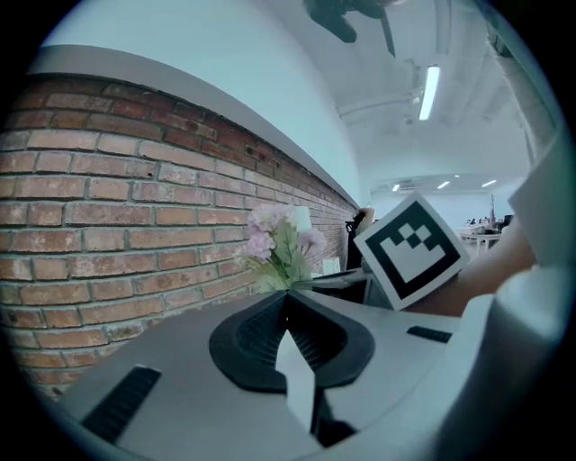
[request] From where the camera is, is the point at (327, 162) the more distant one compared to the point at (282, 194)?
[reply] Yes
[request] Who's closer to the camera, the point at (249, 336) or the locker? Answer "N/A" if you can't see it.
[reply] N/A
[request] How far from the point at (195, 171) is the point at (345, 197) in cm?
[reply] 173.8 centimeters
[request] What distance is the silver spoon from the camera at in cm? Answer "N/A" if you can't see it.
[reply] N/A
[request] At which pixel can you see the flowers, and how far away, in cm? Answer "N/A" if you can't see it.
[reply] (283, 244), 18.5 centimeters
